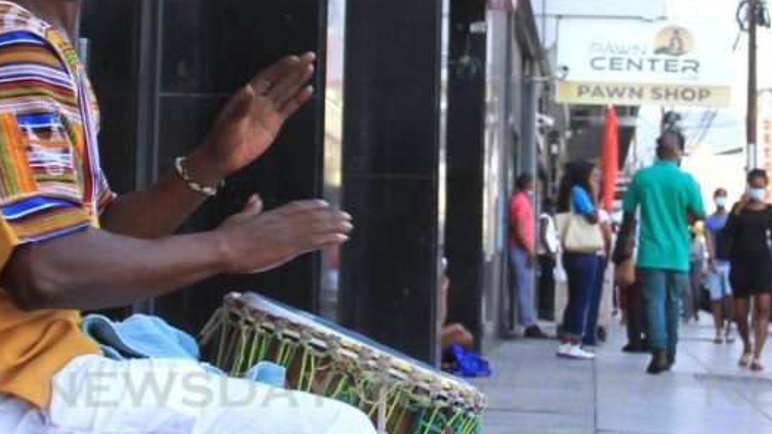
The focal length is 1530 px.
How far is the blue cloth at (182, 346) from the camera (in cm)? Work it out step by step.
Edge pixels: (84, 330), (284, 366)
Real size: about 34.0 cm
Size in the image = sqrt((284 - 84)^2 + (366 - 330)^2) = 203 px
Depth = focal length * real size / size in the image = 1530 * 34.0 / 203 = 256.3 cm
